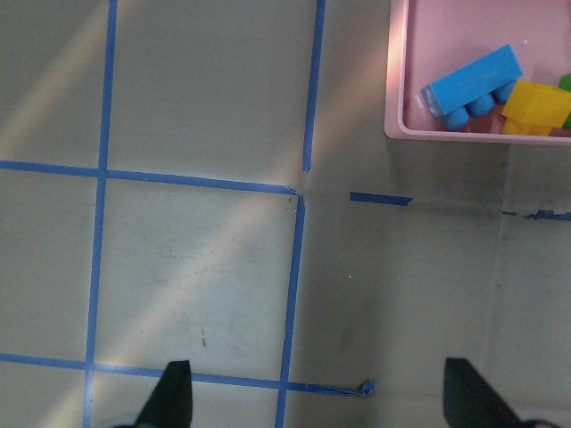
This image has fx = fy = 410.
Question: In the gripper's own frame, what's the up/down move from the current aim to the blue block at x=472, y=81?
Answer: 17.2 centimeters up

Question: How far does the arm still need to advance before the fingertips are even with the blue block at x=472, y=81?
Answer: roughly 30.8 centimeters

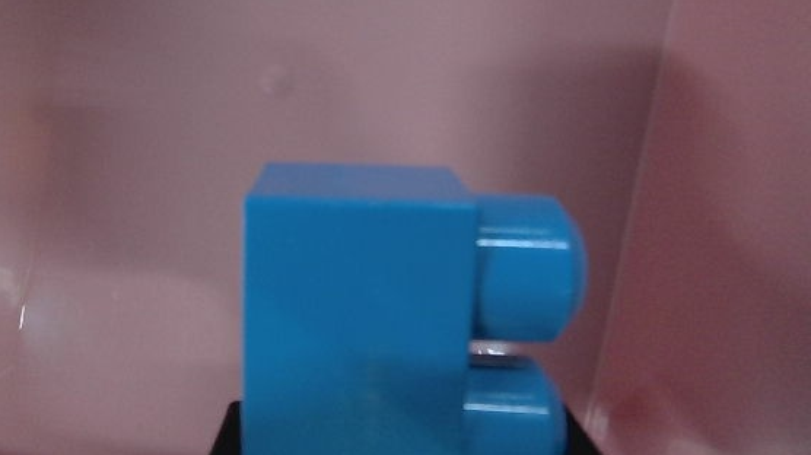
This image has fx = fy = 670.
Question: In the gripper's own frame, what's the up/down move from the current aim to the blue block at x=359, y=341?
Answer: 3.9 centimeters up

